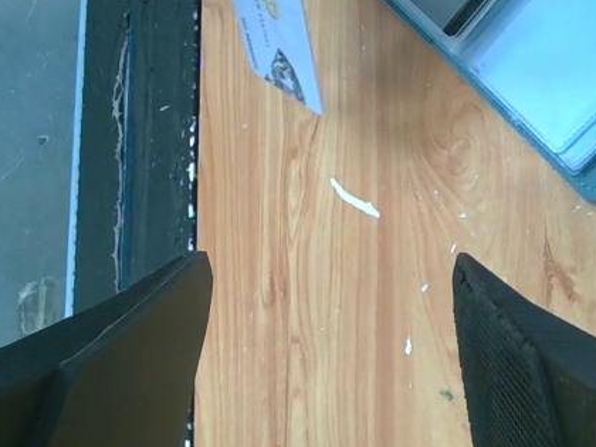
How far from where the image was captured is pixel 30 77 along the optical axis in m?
0.497

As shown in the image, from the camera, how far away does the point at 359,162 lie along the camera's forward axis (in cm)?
28.4

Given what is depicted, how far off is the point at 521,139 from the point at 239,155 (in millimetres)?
159

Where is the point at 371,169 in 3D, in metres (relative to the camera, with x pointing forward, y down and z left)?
(0.279, -0.025, -0.034)

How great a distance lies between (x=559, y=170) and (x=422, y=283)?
0.075 metres

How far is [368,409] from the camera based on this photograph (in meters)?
0.272

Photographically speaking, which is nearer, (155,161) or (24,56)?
(155,161)

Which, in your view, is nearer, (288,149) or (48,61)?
(288,149)

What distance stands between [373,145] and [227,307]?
0.398ft

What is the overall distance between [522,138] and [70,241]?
0.323 m

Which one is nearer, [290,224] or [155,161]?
[290,224]

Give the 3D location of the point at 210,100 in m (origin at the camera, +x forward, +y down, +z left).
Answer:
(0.356, -0.072, 0.050)

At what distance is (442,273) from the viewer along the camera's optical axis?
0.826 feet

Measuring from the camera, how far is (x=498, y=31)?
0.753ft

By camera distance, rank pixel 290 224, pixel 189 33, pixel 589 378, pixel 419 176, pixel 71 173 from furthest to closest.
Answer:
pixel 71 173
pixel 189 33
pixel 290 224
pixel 419 176
pixel 589 378

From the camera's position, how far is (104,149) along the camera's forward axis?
41.9 cm

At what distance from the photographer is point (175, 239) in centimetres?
36.8

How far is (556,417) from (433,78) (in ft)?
0.696

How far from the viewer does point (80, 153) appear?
438 millimetres

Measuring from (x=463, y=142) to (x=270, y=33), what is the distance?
90mm

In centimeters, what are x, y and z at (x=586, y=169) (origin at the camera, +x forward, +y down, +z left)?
(20.9, -1.9, -10.3)

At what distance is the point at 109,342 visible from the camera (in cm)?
9.3

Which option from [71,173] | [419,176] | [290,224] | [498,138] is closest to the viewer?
[498,138]
